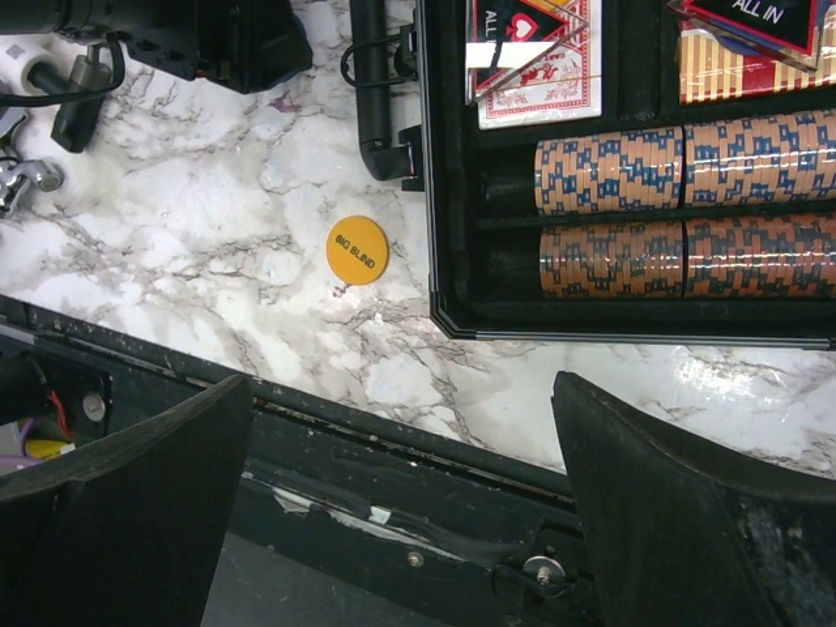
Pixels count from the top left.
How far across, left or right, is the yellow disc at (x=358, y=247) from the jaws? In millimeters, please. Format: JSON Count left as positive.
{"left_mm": 37}
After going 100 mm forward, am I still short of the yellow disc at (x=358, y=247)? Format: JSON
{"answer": true}
